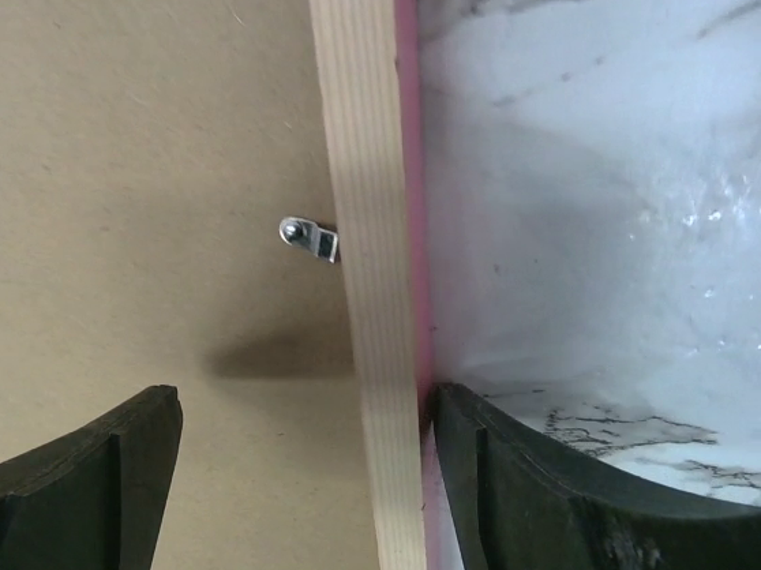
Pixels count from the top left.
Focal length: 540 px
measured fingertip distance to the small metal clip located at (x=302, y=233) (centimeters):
5
